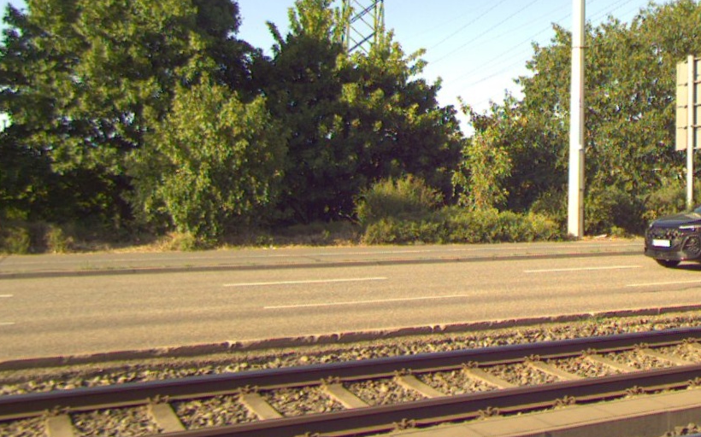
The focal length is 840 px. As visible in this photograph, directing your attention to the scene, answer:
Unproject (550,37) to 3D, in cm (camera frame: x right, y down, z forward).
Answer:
(955, -830, 3905)

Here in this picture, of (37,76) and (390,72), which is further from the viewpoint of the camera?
(390,72)

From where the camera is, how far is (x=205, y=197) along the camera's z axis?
2101 centimetres

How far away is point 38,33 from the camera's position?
23.7 meters

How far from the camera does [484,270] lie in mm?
15417

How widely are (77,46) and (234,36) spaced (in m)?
5.15

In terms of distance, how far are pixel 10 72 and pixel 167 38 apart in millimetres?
4163

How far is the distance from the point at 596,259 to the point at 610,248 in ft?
13.8

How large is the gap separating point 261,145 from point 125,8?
625 centimetres

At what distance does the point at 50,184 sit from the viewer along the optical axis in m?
26.3

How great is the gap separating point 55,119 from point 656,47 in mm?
26477

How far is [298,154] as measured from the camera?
26.5 meters

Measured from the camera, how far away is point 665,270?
1486 centimetres

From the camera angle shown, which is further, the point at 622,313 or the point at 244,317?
the point at 244,317

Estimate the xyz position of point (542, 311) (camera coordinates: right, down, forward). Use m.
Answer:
(2.12, 1.00, 9.15)

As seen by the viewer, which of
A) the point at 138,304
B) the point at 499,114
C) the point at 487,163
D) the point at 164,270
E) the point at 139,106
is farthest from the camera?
the point at 499,114

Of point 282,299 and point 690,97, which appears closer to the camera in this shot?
point 282,299

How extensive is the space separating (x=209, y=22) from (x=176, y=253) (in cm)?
929

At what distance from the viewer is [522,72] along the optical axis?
36.5m

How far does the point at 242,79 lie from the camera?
29.3 meters

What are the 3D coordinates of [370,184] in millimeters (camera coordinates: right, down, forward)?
(721, -1057, 27468)

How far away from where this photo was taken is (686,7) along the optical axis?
39.1 meters

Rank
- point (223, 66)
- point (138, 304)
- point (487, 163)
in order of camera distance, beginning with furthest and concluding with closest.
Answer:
1. point (223, 66)
2. point (487, 163)
3. point (138, 304)
